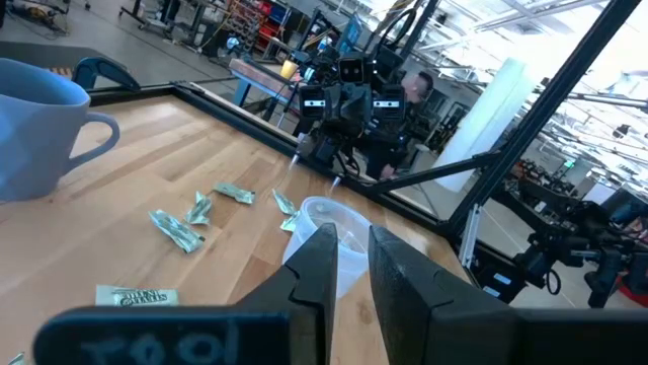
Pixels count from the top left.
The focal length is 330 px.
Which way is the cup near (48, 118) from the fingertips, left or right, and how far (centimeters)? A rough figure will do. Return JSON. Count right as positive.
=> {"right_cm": -24}
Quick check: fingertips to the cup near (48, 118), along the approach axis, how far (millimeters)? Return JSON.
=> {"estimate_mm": 168}
